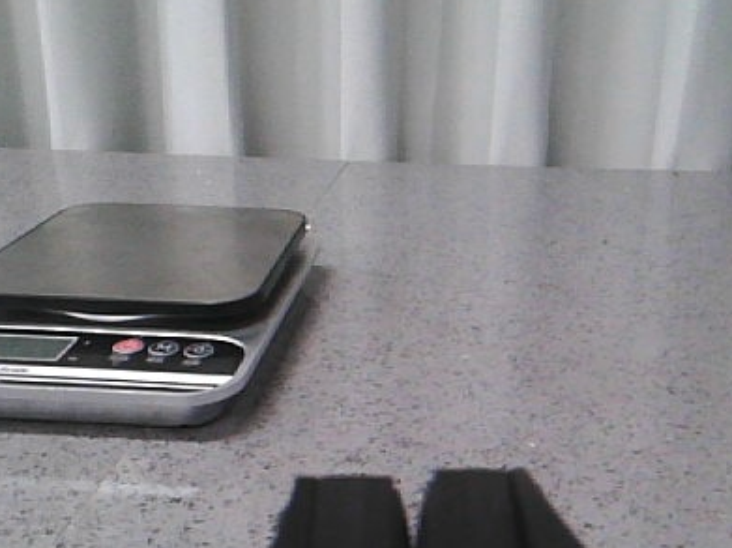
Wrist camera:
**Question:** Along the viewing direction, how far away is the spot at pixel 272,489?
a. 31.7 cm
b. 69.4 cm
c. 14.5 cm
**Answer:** a

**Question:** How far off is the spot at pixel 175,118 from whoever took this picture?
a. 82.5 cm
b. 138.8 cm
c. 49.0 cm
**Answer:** a

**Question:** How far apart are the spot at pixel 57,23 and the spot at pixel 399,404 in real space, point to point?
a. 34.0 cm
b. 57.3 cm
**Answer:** b

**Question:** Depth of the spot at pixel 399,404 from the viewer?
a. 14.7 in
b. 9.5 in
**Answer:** a

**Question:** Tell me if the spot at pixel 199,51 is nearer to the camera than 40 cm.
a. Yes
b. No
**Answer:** b

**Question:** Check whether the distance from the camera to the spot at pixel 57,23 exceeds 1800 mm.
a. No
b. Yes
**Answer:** a

